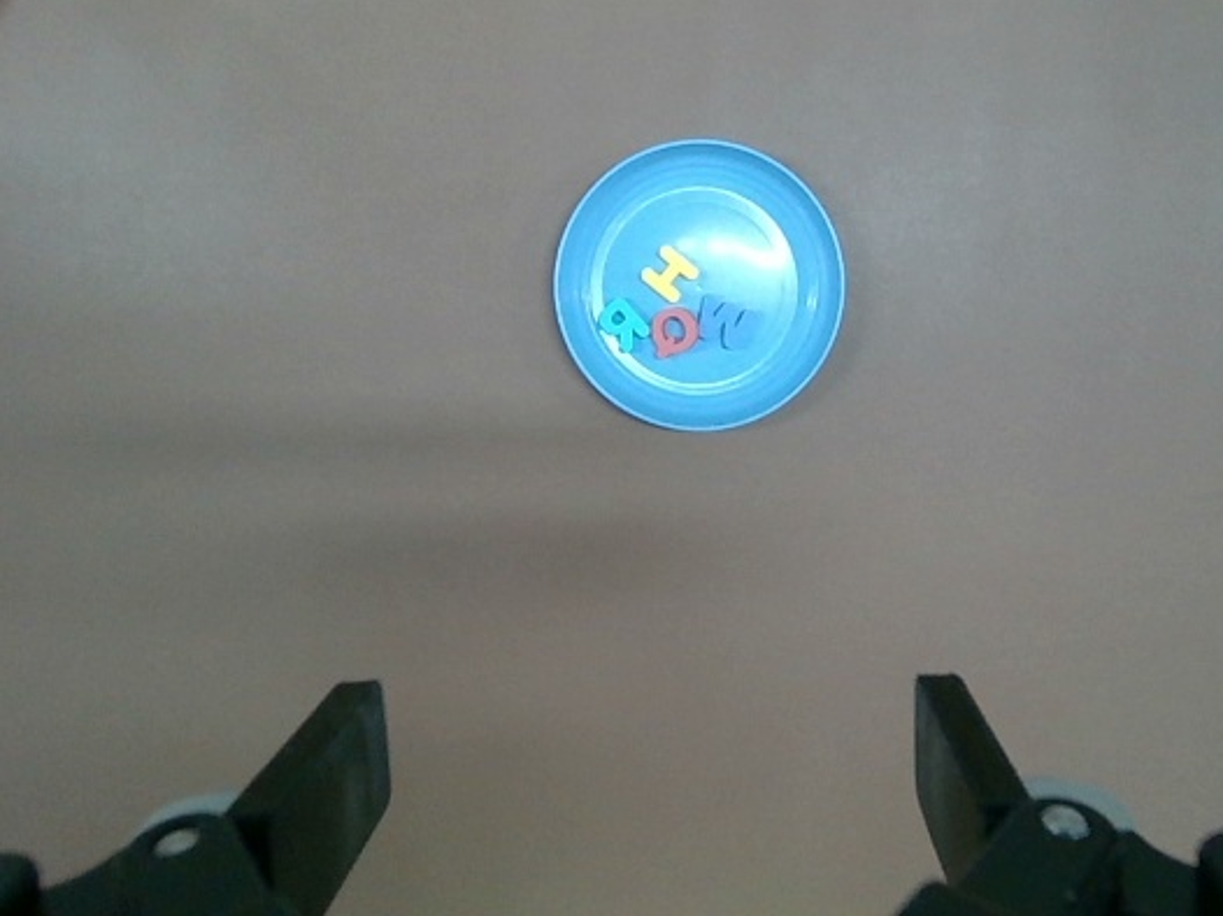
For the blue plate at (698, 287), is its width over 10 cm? yes
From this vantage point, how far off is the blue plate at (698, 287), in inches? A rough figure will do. 25
